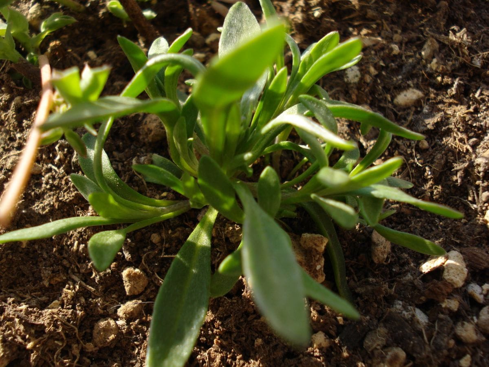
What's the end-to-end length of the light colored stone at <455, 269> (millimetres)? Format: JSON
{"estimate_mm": 10}

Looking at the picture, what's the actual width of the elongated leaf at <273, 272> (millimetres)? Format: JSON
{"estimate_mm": 10}

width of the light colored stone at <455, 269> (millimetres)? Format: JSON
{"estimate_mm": 6}

